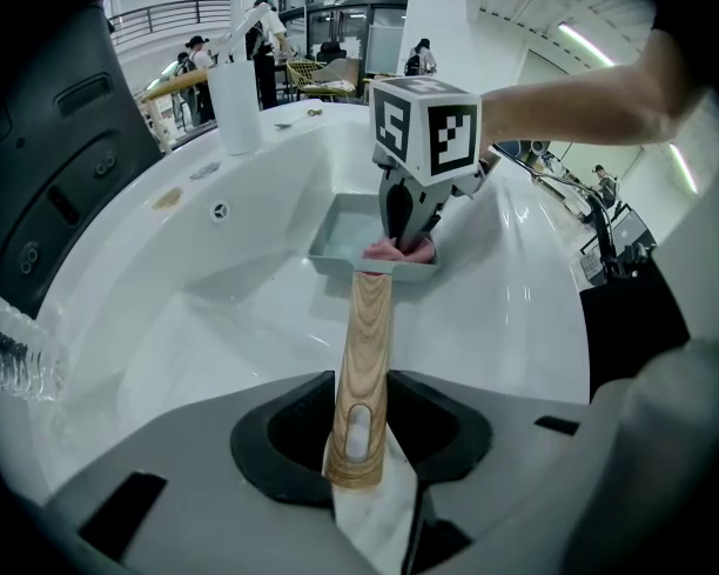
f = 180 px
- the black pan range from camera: can't see any black pan
